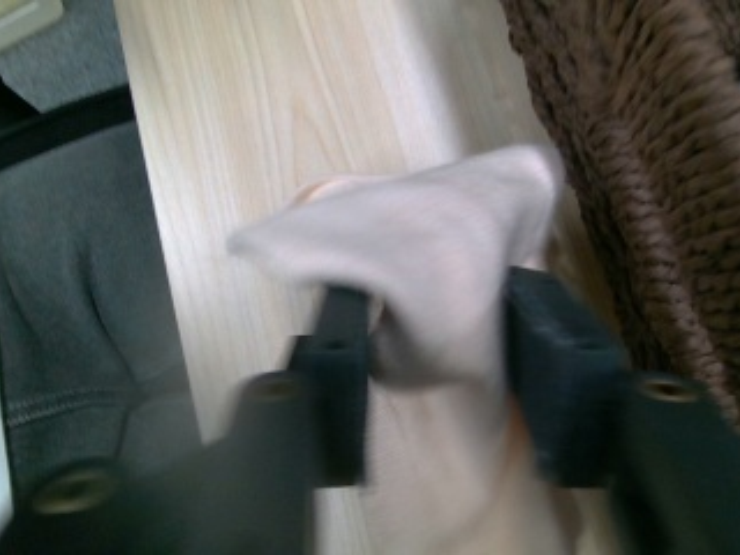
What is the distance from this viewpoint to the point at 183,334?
0.21 meters

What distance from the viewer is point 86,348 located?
12.38 inches

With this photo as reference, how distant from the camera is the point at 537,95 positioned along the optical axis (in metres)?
0.18

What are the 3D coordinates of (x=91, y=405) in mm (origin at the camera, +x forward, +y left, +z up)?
(310, 168, -77)

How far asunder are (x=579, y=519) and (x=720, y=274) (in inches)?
4.58

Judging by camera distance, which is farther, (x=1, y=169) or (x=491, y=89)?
(x=1, y=169)

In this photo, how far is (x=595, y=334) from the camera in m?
0.08

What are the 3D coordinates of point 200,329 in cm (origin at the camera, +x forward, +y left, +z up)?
(20.6, 6.8, -2.1)

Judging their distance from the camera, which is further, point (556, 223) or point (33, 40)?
point (33, 40)

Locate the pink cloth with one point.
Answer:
(431, 248)

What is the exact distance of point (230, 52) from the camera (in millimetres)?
221

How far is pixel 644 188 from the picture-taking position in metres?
0.11

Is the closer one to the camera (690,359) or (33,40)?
(690,359)

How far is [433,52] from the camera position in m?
0.20

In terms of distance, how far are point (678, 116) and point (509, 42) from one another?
0.424ft

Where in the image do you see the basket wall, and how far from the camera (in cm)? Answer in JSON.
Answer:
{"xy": [690, 232], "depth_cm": 8.5}

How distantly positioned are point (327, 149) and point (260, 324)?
75mm

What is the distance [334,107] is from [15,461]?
0.837ft

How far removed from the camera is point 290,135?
0.685 feet
